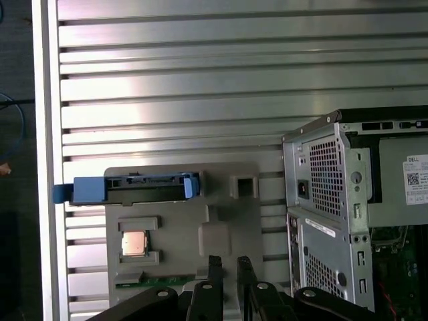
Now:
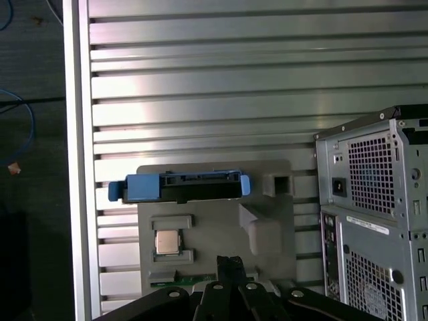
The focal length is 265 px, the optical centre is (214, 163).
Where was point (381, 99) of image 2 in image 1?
[350, 102]
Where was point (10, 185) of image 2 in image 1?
[0, 185]
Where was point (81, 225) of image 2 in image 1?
[50, 226]
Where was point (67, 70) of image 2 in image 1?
[36, 73]
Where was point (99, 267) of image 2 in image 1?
[68, 268]
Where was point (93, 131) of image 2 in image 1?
[62, 133]
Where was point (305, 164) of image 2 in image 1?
[275, 166]
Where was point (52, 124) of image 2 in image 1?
hidden
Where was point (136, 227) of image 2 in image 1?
[104, 229]
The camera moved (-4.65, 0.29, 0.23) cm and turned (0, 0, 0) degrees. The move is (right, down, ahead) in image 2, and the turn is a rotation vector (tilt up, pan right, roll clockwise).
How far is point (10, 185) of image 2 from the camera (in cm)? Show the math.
Same point in image 1: (0, 185)
Lens distortion: small
Corrected for the turn = (0, 185) rotated by (0, 0, 0) degrees = (0, 185)
Disparity in x = 0 - 10 = -10 px
Pixels from centre = 0 - 214 = -214 px
Depth = (focal length * move right - pixels from centre * move ahead) / disparity = (265 * (-4.65) - (-214) * 0.23) / (-10) = (-1232.25 - (-49.22)) / (-10) = -1183.03 / (-10) = 118.3 cm
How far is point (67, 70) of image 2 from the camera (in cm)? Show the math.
Same point in image 1: (36, 73)
Lens distortion: small
Corrected for the turn = (36, 73) rotated by (0, 0, 0) degrees = (36, 73)
Disparity in x = 36 - 67 = -31 px
Pixels from centre = 36 - 214 = -178 px
Depth = (focal length * move right - pixels from centre * move ahead) / disparity = (265 * (-4.65) - (-178) * 0.23) / (-31) = (-1232.25 - (-40.94)) / (-31) = -1191.31 / (-31) = 38.4 cm
